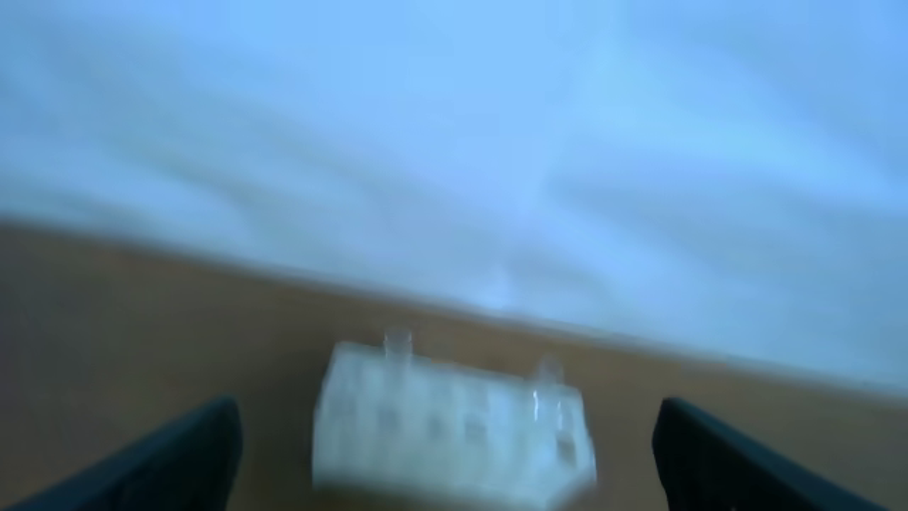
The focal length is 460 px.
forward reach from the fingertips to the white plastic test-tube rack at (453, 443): 0.143m
